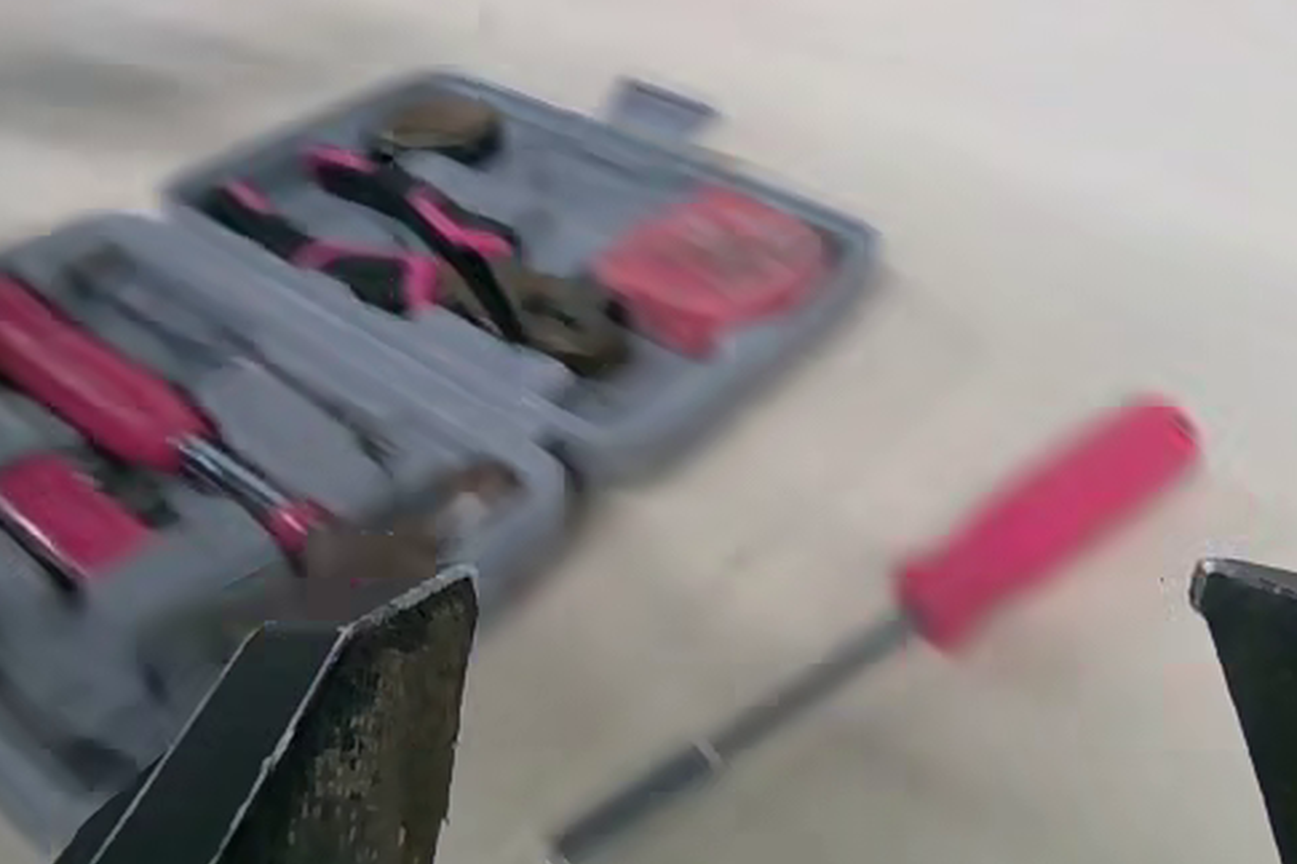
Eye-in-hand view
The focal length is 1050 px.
In a per-half count of items, which half's total, right or left, does the pink handle not add to? Answer: Left.
What sign is the tool case at column 73, row 589's horizontal offset from centre if leftward counts as positive, negative or positive? Answer: Positive.
